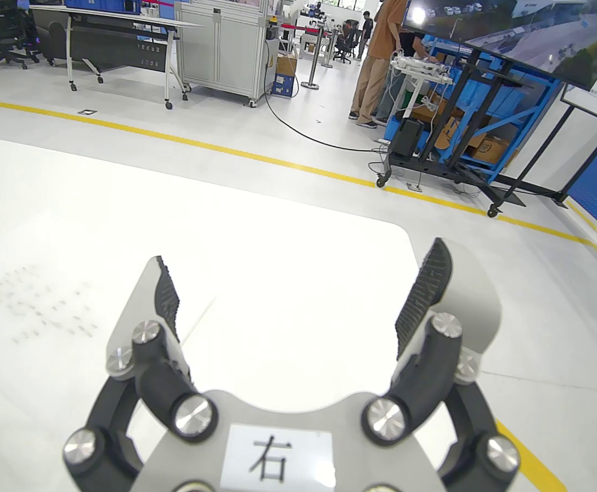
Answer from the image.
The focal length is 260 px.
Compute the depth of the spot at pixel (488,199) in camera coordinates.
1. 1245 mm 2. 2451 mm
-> 2
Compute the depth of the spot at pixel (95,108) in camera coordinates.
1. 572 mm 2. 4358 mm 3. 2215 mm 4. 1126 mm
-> 3
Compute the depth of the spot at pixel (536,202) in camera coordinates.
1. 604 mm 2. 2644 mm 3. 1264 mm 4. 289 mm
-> 2
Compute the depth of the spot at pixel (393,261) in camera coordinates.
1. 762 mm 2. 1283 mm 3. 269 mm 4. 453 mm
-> 4
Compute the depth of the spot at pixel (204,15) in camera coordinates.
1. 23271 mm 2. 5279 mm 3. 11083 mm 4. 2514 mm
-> 4
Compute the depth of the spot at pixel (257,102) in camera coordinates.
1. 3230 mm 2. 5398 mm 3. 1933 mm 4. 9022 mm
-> 1
